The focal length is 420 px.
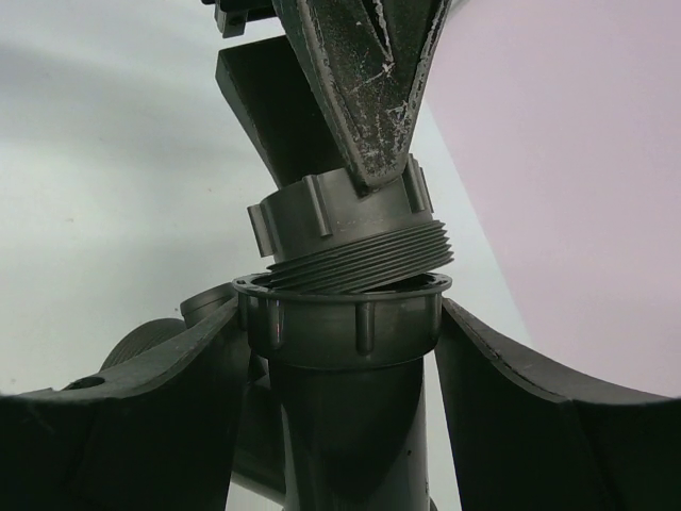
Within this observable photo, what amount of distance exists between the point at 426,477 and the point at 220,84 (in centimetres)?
16.4

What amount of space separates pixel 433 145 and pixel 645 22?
330 mm

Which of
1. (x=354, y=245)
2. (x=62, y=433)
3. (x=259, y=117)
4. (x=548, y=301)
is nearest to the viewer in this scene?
(x=62, y=433)

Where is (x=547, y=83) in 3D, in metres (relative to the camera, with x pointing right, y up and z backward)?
(0.316, 0.272, -0.645)

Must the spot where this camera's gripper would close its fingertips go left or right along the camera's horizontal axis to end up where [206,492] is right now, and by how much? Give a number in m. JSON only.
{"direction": "left", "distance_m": 0.032}

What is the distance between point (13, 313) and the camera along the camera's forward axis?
10.47 inches

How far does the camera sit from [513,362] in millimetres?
88

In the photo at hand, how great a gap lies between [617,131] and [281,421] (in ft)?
2.127

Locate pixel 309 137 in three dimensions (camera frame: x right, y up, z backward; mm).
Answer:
(-14, 46, -158)

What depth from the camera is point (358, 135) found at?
0.108m

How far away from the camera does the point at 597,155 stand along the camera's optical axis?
1.963ft

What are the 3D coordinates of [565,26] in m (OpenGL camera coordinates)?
(0.333, 0.350, -0.621)

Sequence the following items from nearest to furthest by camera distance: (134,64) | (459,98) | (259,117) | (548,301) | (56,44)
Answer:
1. (259,117)
2. (56,44)
3. (134,64)
4. (548,301)
5. (459,98)

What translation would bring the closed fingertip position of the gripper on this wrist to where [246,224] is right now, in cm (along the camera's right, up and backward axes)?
(-9.7, 5.0, -26.3)

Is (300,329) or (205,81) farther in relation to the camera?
(205,81)

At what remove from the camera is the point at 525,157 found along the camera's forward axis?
2.216 feet

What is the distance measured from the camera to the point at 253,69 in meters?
0.157

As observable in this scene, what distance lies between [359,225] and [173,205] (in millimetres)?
309

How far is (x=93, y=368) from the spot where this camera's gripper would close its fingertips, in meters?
0.222

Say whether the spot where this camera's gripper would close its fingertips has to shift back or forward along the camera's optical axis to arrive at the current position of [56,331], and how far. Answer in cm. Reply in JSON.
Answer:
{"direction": "forward", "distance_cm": 12.7}

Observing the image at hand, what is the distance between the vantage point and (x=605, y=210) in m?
0.594

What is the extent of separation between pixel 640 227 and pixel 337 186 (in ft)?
2.006

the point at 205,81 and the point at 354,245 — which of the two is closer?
the point at 354,245

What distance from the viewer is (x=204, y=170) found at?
410 millimetres

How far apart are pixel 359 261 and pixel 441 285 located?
0.028 metres

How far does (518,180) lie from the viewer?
2.251 feet
